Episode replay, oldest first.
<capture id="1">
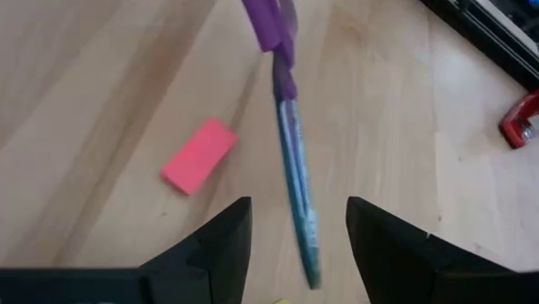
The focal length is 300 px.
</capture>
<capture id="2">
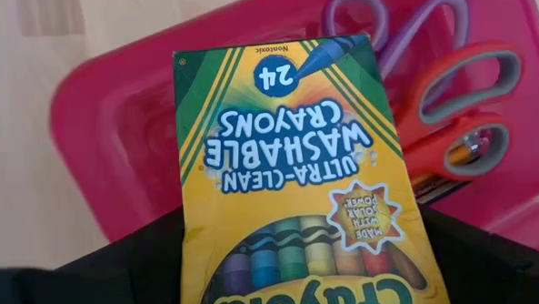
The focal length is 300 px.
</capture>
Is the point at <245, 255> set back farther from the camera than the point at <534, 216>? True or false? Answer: False.
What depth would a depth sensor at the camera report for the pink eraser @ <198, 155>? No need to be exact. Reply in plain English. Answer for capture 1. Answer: Seen from the camera, the pink eraser @ <198, 155> lies at a depth of 0.16 meters.
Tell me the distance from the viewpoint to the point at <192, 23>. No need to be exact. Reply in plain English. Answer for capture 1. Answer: The depth of the point at <192, 23> is 0.20 meters.
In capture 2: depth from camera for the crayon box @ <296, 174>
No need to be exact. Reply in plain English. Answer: Measured from the camera, the crayon box @ <296, 174> is 0.09 meters away.
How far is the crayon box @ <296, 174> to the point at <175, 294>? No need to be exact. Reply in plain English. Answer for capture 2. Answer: Going straight from the crayon box @ <296, 174> to the point at <175, 294> covers 0.05 meters.
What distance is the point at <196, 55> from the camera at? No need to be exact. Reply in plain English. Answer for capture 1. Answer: The point at <196, 55> is at a depth of 0.19 meters.
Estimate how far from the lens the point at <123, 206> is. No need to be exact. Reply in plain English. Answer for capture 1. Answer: The camera sees the point at <123, 206> at a depth of 0.14 meters.
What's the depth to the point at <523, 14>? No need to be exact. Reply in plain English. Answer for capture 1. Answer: As far as I can tell, the point at <523, 14> is 3.16 meters from the camera.
